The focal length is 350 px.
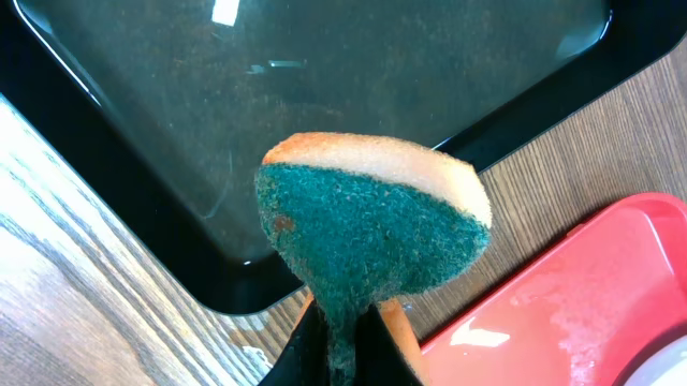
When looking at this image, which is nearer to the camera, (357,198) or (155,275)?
(357,198)

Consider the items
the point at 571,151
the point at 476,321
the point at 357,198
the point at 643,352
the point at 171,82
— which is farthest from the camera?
the point at 643,352

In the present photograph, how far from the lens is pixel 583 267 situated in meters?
0.242

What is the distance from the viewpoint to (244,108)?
0.571ft

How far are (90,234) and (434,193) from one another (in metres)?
0.188

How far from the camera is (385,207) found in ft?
0.240

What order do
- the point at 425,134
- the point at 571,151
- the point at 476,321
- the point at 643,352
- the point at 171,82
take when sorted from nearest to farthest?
the point at 171,82 → the point at 425,134 → the point at 571,151 → the point at 476,321 → the point at 643,352

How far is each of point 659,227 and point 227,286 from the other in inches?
11.30

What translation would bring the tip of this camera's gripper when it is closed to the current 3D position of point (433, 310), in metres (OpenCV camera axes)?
(0.061, 0.045, 0.138)

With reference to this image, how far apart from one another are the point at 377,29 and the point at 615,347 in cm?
30.1

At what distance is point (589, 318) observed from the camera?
0.258 m

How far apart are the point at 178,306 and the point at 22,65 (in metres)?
0.137

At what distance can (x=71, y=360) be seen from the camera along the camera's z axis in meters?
0.202

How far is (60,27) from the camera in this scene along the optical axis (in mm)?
152

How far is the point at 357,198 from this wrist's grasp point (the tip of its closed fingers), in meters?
0.040

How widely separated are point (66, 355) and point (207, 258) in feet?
0.363

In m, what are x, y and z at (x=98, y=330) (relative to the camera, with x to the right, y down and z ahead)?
(-0.142, 0.079, 0.199)

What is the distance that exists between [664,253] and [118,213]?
34.6 centimetres

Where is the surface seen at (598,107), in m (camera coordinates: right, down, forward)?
(0.155, -0.053, 0.210)

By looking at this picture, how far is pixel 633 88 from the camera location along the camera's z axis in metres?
0.210

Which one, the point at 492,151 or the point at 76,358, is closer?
the point at 492,151

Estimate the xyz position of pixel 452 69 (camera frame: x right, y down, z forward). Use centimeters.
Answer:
(5.8, -6.7, 18.5)

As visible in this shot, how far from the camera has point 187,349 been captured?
0.212 metres

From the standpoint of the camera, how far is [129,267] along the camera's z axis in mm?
190

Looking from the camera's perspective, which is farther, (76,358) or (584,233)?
(584,233)

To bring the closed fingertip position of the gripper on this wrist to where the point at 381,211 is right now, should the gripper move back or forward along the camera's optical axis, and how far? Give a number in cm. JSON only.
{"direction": "back", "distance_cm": 2.2}

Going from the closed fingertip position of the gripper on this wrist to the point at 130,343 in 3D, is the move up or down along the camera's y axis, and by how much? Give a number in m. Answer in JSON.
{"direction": "down", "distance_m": 0.055}
